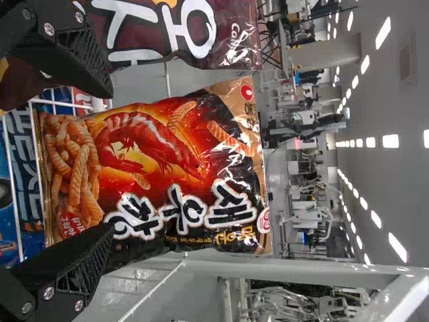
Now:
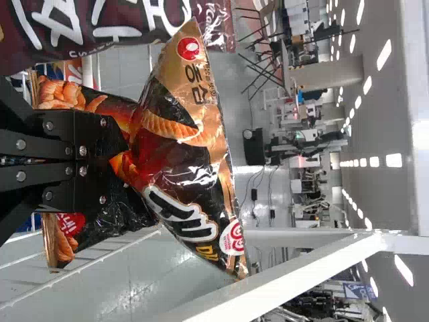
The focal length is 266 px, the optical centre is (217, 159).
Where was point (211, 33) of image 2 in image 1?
[236, 49]
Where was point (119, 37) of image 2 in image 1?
[138, 61]
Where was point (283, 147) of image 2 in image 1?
[281, 131]
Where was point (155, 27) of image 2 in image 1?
[177, 49]
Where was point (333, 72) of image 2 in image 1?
[330, 51]
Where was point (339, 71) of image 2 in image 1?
[336, 50]
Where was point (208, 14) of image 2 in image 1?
[233, 28]
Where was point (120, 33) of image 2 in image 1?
[139, 56]
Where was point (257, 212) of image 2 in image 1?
hidden
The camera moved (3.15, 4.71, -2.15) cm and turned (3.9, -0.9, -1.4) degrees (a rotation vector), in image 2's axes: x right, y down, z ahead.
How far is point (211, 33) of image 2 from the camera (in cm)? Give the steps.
Same point in image 1: (236, 49)
Lens distortion: small
Without the rotation = (236, 49) rotated by (-3.9, 0.9, 1.4) degrees = (242, 70)
Parallax in y = 70 − 33 = 37 px
Pixels from centre = 70 − 159 = -89 px
Depth = (focal length × move down − pixels from centre × move ahead) ÷ parallax = (266 × 4.71 − (-89) × (-2.15)) ÷ 37 = (1252.86 − 191.35) ÷ 37 = 1061.51 ÷ 37 = 28.7 cm
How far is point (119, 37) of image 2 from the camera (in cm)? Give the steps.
Same point in image 1: (138, 61)
Lens distortion: small
Without the rotation = (138, 61) rotated by (-3.9, 0.9, 1.4) degrees = (146, 80)
Parallax in y = 80 − 37 = 43 px
Pixels from centre = 80 − 159 = -79 px
Depth = (focal length × move down − pixels from centre × move ahead) ÷ parallax = (266 × 4.71 − (-79) × (-2.15)) ÷ 43 = (1252.86 − 169.85) ÷ 43 = 1083.01 ÷ 43 = 25.2 cm
